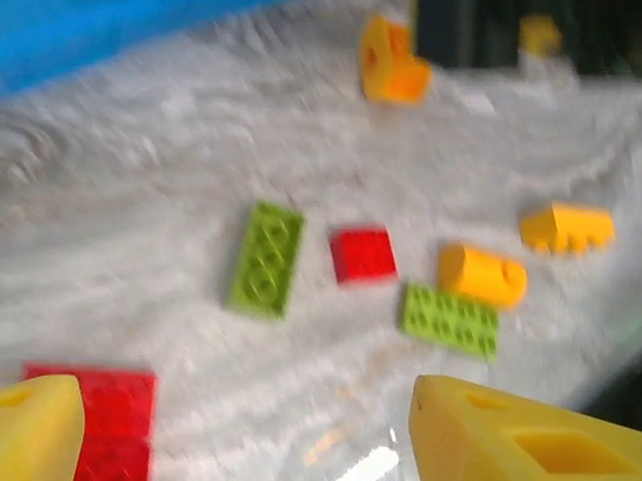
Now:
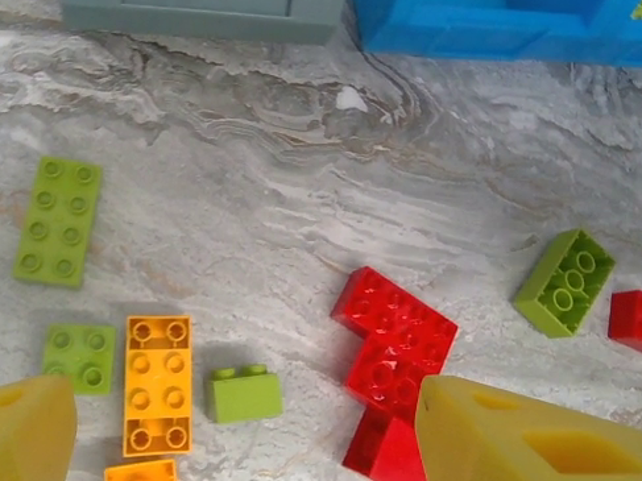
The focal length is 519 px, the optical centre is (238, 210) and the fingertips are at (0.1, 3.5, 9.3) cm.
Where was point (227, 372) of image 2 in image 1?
out of view
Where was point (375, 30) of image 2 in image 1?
out of view
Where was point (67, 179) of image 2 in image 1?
out of view
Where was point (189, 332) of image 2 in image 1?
out of view
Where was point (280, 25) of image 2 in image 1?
out of view
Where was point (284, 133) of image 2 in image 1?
out of view
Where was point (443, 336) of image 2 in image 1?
[141, 395]
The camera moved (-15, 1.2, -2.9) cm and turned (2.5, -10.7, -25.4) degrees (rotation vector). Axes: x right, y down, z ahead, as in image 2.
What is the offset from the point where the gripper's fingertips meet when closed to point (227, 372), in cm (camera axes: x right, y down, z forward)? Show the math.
Same point in image 1: out of view, so can't triangulate
Depth by eye ≈ 24.6 cm
Right of the camera = (x - centre x) * depth / focal length = (227 - 238) * 24.6 / 519 = -0.5 cm
Down from the camera = (y - centre y) * depth / focal length = (372 - 210) * 24.6 / 519 = 7.7 cm
Offset = (right, down, depth) - fingertips = (-0.5, 7.7, 24.6) - (0.1, 3.5, 9.3) = (-0.6, 4.2, 15.3) cm
Is that point where the fingertips would close? no
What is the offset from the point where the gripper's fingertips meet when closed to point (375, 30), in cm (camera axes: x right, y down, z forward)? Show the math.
Same point in image 1: out of view, so can't triangulate
Depth by eye ≈ 30.6 cm
Right of the camera = (x - centre x) * depth / focal length = (375 - 238) * 30.6 / 519 = 8.1 cm
Down from the camera = (y - centre y) * depth / focal length = (30 - 210) * 30.6 / 519 = -10.6 cm
Offset = (right, down, depth) - fingertips = (8.1, -10.6, 30.6) - (0.1, 3.5, 9.3) = (8.0, -14.1, 21.3) cm
Is that point where the fingertips would close? no
